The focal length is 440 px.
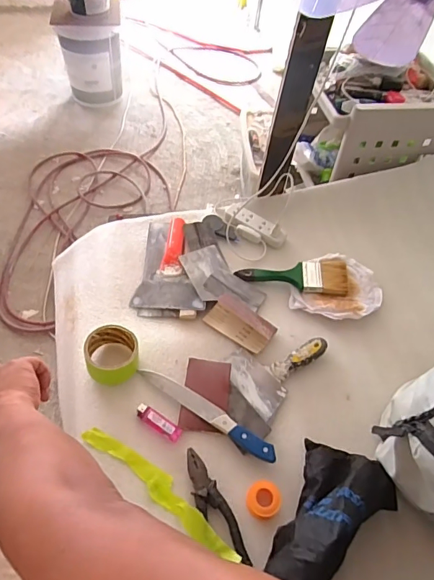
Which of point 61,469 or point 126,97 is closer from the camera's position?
point 61,469

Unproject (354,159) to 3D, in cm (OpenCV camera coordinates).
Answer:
(33.1, -31.4, 105.0)

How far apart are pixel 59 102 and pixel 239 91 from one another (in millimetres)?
957

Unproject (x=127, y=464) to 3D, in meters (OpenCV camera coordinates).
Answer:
(-0.133, 0.260, 0.648)

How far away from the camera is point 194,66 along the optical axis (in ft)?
8.392

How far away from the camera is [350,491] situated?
0.571 m

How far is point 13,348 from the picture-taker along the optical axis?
1340mm

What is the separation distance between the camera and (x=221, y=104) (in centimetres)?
232.1

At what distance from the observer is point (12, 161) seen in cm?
196.1

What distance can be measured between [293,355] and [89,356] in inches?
13.88

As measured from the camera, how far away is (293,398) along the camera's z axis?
734 mm

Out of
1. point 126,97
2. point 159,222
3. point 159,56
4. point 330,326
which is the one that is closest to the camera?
point 330,326

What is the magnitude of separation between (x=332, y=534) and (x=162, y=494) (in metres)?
0.241

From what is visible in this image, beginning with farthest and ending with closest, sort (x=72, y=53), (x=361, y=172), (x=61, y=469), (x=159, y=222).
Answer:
(x=72, y=53) → (x=361, y=172) → (x=159, y=222) → (x=61, y=469)

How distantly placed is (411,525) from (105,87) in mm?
2209

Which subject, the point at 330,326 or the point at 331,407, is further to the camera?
the point at 330,326

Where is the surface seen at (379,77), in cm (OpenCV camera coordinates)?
(39.4, -51.2, 105.4)

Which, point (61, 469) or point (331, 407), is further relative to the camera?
point (331, 407)

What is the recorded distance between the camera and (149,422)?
0.692m

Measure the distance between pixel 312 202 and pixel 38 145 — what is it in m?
1.543

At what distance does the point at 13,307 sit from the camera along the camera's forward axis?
4.707 ft

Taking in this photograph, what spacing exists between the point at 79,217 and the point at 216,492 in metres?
1.318

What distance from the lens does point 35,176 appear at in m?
1.869
